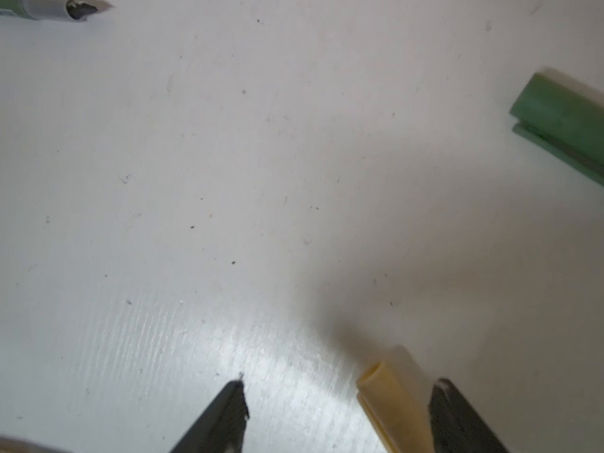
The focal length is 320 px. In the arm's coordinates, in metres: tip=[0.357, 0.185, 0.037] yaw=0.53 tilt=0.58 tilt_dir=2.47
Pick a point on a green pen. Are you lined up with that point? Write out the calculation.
Green pen: at (29, 4)
Going straight down, the gripper lands at: (350, 364)
Error right in the image ≈ -0.158 m
Error up in the image ≈ 0.154 m
Image right, in the arm's axes = (cos(yaw), sin(yaw)) = (cos(0.53), sin(0.53)) = (0.863, 0.506)
Image up, in the arm's axes = (-sin(yaw), cos(yaw)) = (-0.506, 0.863)
Move = error right × image right + error up × image up = -0.158 × (0.863, 0.506) + 0.154 × (-0.506, 0.863) = (-0.214, 0.053) m
Goal = tip + move = (0.357, 0.185) + (-0.214, 0.053) = (0.143, 0.238) m
Length of the move = √((-0.214)² + 0.053²) = 0.220 m
Lined up (within 0.02 m)? 0.220 ≥ 0.02, so no
